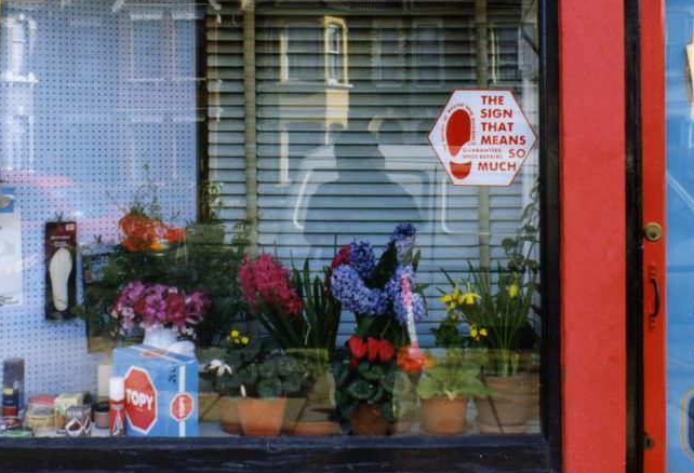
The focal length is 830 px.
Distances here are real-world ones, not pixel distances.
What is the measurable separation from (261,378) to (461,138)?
1.31 meters

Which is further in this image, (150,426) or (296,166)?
(296,166)

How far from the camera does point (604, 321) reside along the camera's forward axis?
2.83 metres

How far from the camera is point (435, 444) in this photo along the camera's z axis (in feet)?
9.87

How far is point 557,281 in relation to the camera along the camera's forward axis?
2.86 meters

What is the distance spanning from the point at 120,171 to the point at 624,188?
2231mm

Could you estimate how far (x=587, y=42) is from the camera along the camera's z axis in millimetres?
2746

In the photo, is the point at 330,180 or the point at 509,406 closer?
the point at 509,406

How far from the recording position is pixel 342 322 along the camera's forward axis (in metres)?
3.36

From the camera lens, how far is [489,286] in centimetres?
335

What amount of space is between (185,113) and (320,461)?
1788 mm

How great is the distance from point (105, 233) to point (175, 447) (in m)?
1.16

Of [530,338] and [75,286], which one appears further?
[75,286]

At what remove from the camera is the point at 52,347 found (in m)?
3.69

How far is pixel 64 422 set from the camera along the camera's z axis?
11.3 ft

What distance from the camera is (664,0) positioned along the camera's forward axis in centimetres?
287

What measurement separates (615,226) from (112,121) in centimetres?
229

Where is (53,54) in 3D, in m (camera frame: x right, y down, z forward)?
(-1.35, -0.84, 3.82)

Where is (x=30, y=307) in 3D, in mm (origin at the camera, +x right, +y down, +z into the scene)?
(-1384, 305, 3732)

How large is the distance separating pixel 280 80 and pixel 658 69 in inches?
71.9

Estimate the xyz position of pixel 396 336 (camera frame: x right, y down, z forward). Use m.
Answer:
(0.19, 0.39, 3.30)
